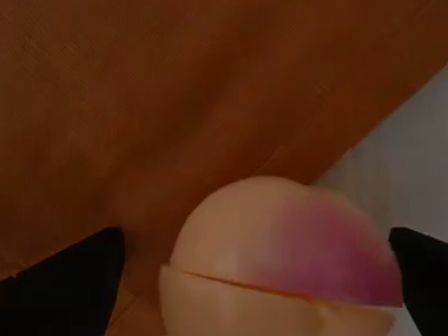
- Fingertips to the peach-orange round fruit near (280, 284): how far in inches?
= 1.4
